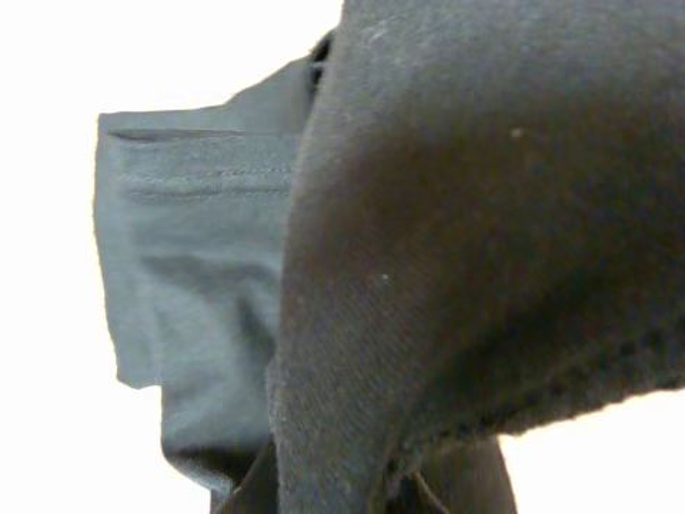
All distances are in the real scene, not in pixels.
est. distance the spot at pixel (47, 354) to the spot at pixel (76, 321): 3.5 cm.
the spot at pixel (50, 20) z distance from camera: 31.4 cm.
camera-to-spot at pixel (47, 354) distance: 32.0 cm.
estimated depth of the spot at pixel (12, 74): 32.2 cm.
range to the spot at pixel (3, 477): 33.1 cm.
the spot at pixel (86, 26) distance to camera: 30.8 cm.
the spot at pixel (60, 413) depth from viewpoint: 31.9 cm.
